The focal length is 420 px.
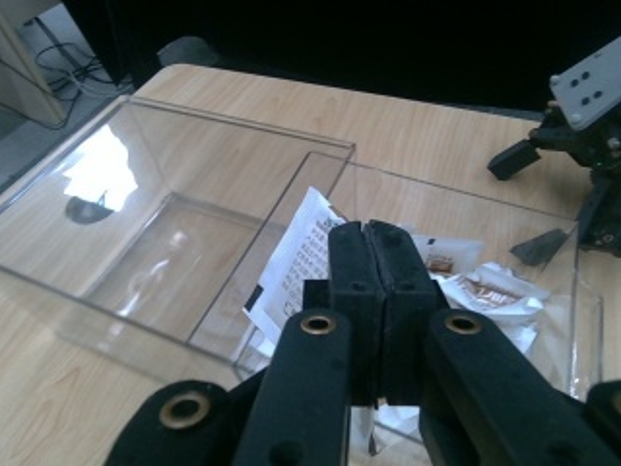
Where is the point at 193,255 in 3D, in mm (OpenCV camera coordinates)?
(-99, 19, 360)

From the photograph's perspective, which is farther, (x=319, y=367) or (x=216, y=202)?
(x=216, y=202)

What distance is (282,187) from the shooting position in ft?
1.09

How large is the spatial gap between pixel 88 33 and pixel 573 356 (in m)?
1.48

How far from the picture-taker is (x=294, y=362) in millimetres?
63

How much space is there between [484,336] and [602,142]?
27.9 cm

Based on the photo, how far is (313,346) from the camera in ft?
0.22

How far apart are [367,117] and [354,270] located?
0.40m

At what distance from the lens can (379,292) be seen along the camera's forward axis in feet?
0.27

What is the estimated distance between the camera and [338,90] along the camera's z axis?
49.7 cm

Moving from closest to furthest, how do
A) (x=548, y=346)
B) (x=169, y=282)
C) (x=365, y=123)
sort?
(x=548, y=346) → (x=169, y=282) → (x=365, y=123)

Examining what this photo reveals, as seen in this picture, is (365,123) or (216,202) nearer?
(216,202)

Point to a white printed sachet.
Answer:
(299, 257)

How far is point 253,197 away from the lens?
0.36m

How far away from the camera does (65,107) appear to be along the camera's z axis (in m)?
1.60

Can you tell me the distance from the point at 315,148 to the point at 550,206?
0.746 feet

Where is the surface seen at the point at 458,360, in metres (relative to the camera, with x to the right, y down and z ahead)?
(0.022, 0.019, 0.063)

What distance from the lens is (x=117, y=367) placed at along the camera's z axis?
11.88 inches
